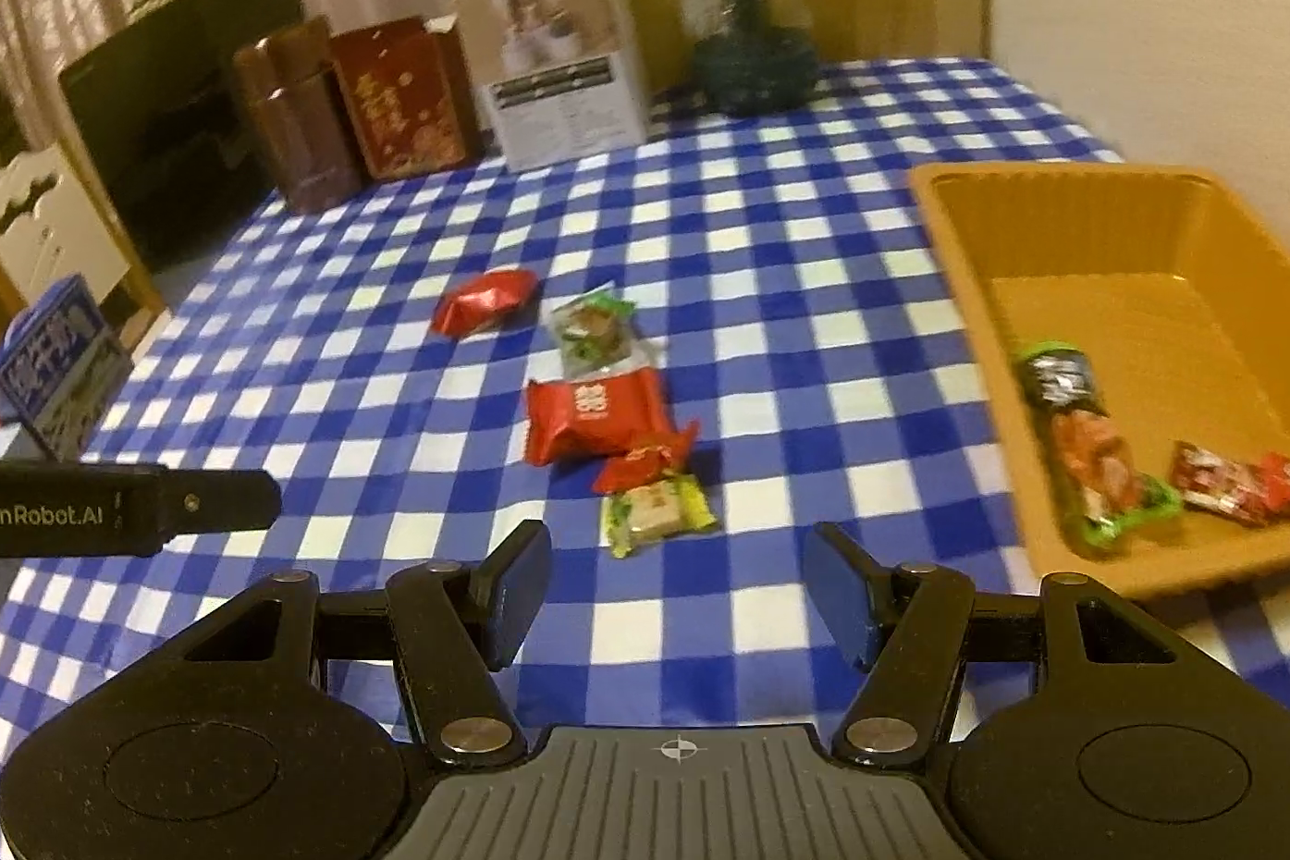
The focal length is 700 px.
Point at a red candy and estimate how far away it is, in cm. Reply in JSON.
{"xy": [472, 308], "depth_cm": 42.4}
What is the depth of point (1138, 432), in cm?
27.5
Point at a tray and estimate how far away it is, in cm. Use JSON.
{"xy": [1211, 341], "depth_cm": 30.4}
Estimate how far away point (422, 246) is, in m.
0.540
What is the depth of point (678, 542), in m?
0.284
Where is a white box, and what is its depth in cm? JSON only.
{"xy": [548, 19], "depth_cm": 52.3}
